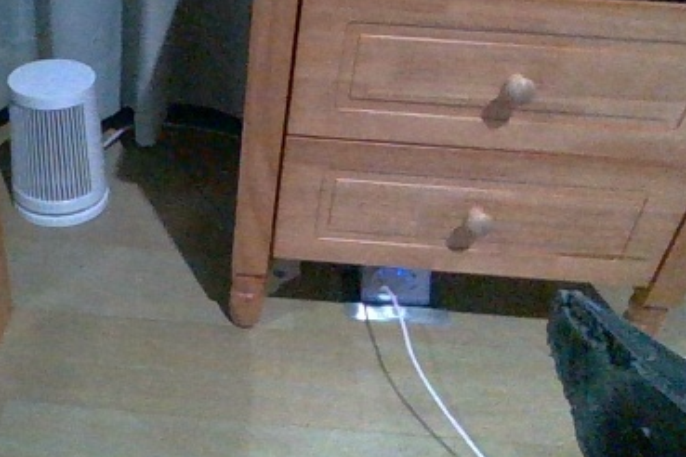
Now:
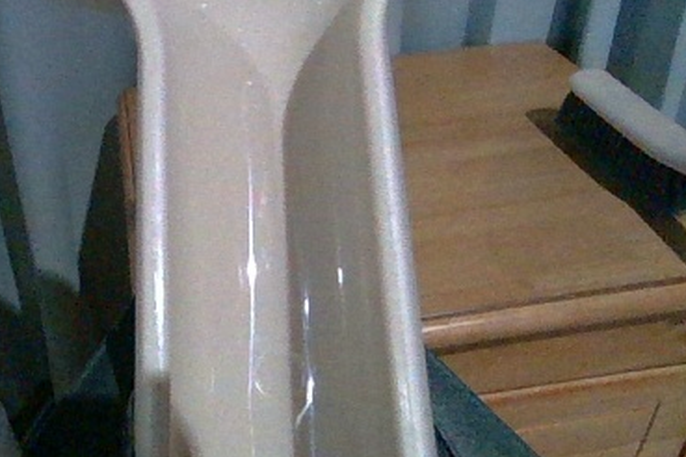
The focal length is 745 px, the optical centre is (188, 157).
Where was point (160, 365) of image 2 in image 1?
moved
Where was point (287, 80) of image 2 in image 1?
out of view
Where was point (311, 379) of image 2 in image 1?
moved
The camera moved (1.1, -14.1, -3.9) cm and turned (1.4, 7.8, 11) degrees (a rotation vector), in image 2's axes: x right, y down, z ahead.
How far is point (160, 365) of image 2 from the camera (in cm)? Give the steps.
Same point in image 1: it moved, so can't triangulate
Depth ≈ 7.5 cm
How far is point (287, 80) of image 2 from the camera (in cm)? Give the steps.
Same point in image 1: out of view, so can't triangulate
Depth ≈ 10.5 cm
